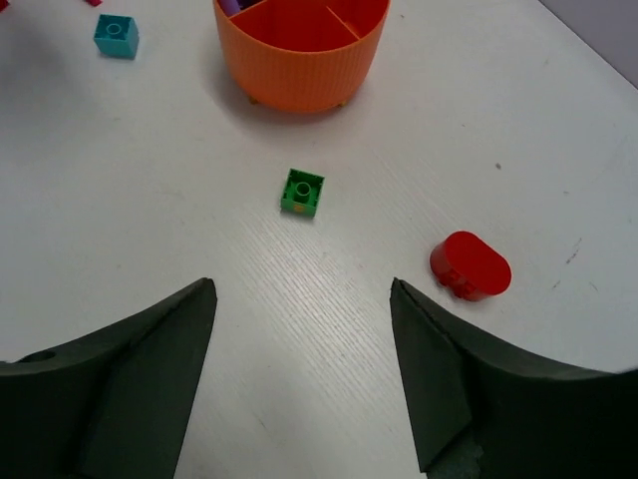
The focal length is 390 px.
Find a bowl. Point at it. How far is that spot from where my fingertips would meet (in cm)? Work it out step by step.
Where the fingertips would meet: at (302, 289), depth: about 14.9 cm
Bowl: at (299, 70), depth: about 31.2 cm
Forward = object depth - fingertip depth = 31.2 - 14.9 = 16.3 cm
Right of the fingertips: about -1.0 cm
Down from the fingertips: about -15.7 cm
Distance = sqrt(forward^2 + right^2 + down^2) = sqrt(16.3^2 + (-1.0)^2 + (-15.7)^2) = 22.7 cm
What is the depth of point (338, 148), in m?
0.382
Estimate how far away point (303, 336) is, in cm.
32.2
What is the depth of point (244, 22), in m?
0.311
